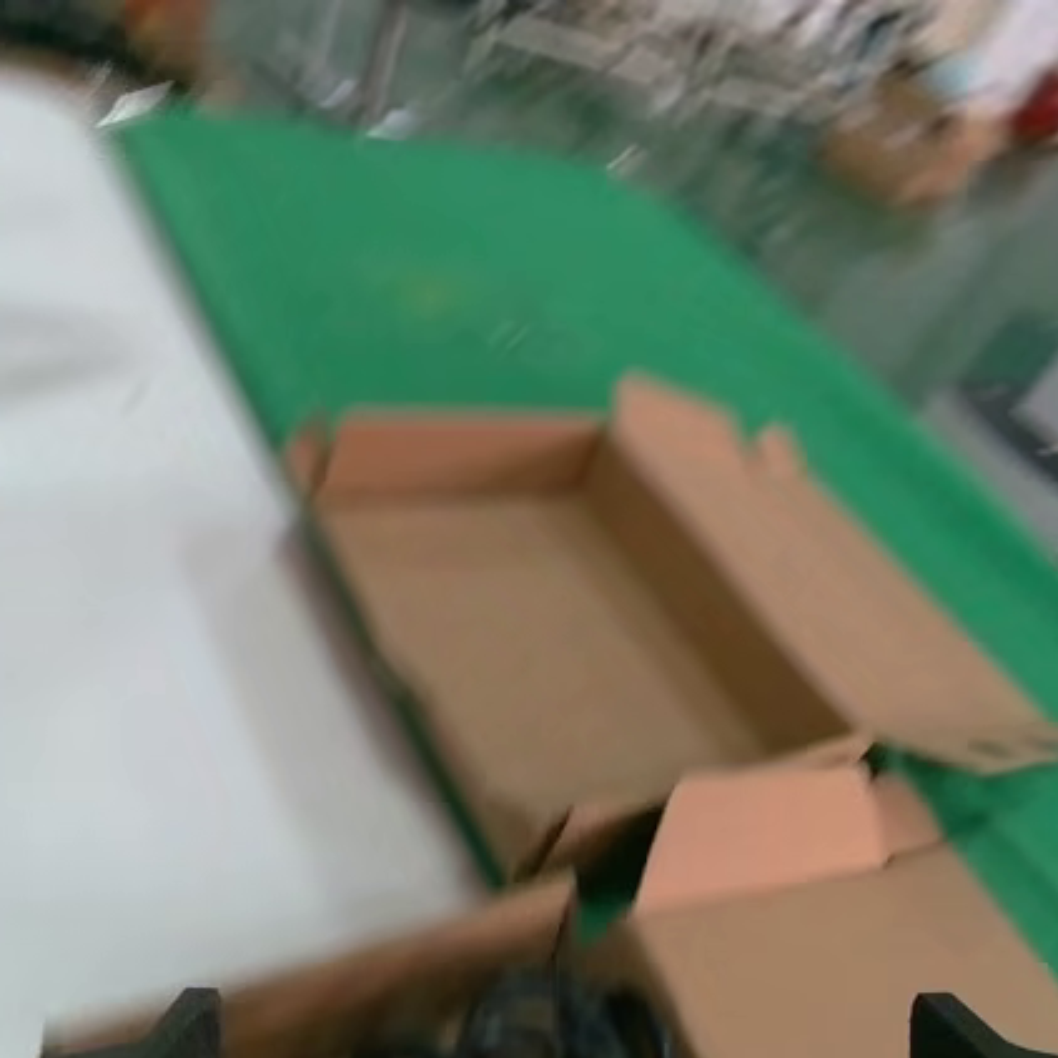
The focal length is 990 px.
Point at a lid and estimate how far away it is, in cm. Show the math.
Location: (856, 625)
Endpoints: (628, 379), (1003, 771)
Span in pixels = sqrt((1003 - 628)^2 + (771 - 379)^2) = 542 px
True span: about 31.4 cm
Depth = focal length * true span / span in pixels = 990 * 31.4 / 542 = 57.4 cm
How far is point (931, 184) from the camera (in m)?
4.773
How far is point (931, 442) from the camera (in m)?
0.828
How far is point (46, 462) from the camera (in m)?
0.486
